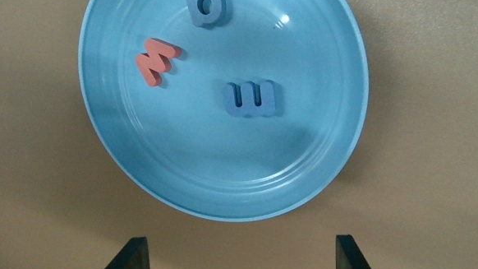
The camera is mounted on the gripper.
How close are the fingertips to the blue plate located at 218,165, distance-wise in centimeters?
=> 9.0cm.
